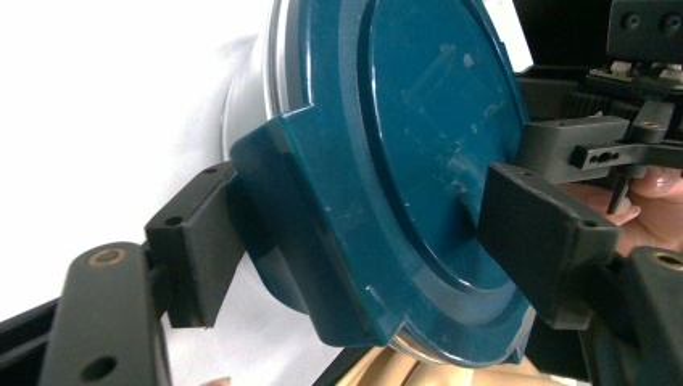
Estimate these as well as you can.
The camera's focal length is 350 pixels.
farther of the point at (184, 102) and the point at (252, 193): the point at (184, 102)
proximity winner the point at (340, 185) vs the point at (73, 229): the point at (340, 185)
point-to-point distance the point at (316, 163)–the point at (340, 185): 7 mm
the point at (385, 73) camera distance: 83 mm
